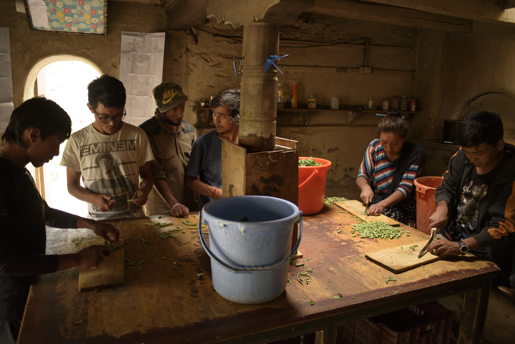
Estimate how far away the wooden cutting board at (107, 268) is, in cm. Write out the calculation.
Edge pixels: (101, 238), (101, 288)
True size ≈ 27.8 cm
Apparent size = 288 - 238 = 50 px
Focal length ≈ 340 px
Depth = focal length × true size / apparent size = 340 × 27.8 / 50 = 189.0 cm
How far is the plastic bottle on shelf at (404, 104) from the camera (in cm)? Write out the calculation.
Edge pixels: (404, 95), (404, 111)
True size ≈ 28.7 cm
Apparent size = 111 - 95 = 16 px
Depth = focal length × true size / apparent size = 340 × 28.7 / 16 = 609.9 cm
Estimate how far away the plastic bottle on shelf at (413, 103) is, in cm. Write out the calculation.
Edge pixels: (413, 95), (412, 111)
True size ≈ 29.8 cm
Apparent size = √((413 - 412)² + (111 - 95)²) = 16 px
Depth = focal length × true size / apparent size = 340 × 29.8 / 16 = 633.2 cm
